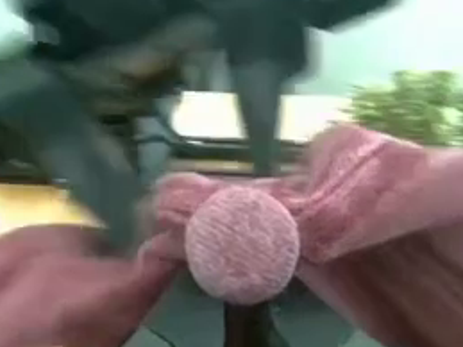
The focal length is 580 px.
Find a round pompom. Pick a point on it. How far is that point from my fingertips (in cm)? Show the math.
Where the fingertips would meet: at (220, 286), depth ~ 10.9 cm
Round pompom: at (244, 245), depth ~ 8.7 cm
Forward = object depth - fingertip depth = 8.7 - 10.9 = -2.2 cm
Right of the fingertips ~ 0.1 cm
Down from the fingertips ~ -1.0 cm
Total distance = sqrt(forward**2 + right**2 + down**2) = sqrt((-2.2)**2 + 0.1**2 + (-1.0)**2) = 2.4 cm
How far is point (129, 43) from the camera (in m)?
0.207
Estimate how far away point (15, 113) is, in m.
0.193
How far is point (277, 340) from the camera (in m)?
0.071
